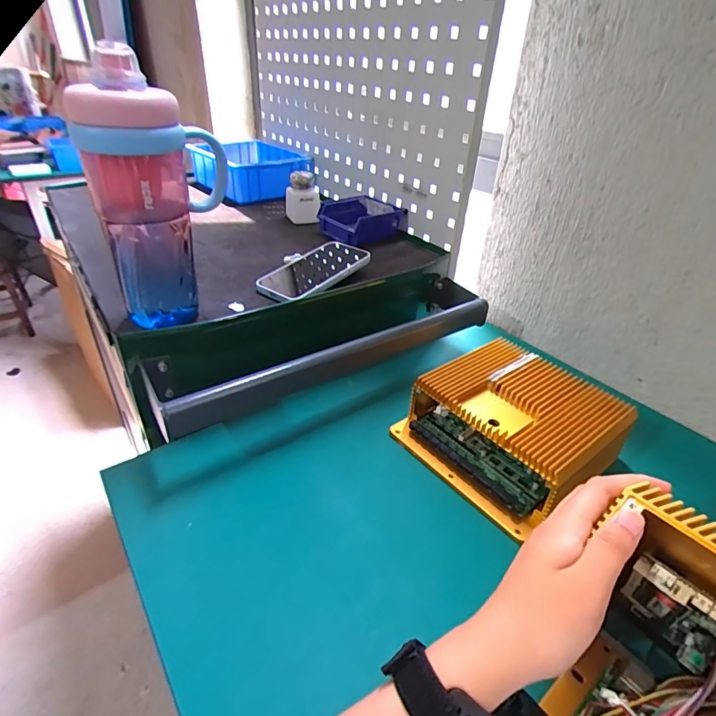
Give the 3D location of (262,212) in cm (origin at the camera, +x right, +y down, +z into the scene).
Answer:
(-17.5, -26.6, 80.6)

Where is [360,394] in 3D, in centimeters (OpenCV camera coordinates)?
(0.3, 4.9, 58.5)

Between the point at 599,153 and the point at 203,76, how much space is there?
117.3 cm

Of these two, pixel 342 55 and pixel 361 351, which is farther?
pixel 342 55

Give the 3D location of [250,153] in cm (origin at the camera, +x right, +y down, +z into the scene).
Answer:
(-24.0, -45.9, 99.0)

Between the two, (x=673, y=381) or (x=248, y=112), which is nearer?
(x=673, y=381)

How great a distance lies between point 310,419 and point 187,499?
161 millimetres

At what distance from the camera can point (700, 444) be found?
524mm

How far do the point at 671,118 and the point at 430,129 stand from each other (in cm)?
28.6

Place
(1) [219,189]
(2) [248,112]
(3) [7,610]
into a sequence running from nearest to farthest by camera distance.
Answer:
1. (1) [219,189]
2. (3) [7,610]
3. (2) [248,112]

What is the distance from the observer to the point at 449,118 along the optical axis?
1.941ft

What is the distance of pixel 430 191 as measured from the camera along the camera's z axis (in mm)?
658

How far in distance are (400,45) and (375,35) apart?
58 mm

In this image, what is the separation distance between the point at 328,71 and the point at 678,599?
836mm

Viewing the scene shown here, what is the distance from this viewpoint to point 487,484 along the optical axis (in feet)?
1.438

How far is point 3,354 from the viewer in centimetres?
179.4

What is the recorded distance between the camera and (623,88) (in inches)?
19.40

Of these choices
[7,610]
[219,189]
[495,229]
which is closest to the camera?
[219,189]

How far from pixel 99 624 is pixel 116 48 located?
1164 mm

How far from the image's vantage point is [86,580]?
43.41 inches

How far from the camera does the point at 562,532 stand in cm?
24.7

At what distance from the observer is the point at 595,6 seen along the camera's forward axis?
1.596 feet

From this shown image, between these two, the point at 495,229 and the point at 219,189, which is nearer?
the point at 219,189
